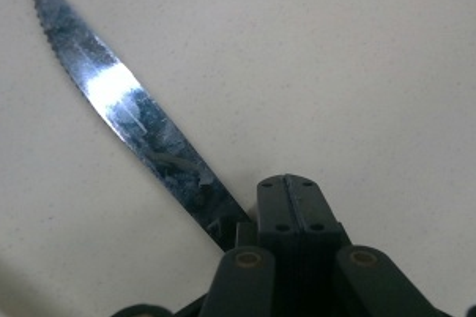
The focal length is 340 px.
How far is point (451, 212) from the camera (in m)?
0.14
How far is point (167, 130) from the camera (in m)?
0.12
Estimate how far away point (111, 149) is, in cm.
11.6
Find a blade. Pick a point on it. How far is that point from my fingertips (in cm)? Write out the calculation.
Where the fingertips would meet: at (286, 202), depth ≈ 11.4 cm
Blade: at (120, 100), depth ≈ 11.6 cm
Ahead = object depth − fingertip depth = 11.6 − 11.4 = 0.2 cm
Right of the fingertips ≈ -5.6 cm
Down from the fingertips ≈ -3.5 cm
Straight-line distance = √(ahead² + right² + down²) = √(0.2² + (-5.6)² + (-3.5)²) = 6.6 cm
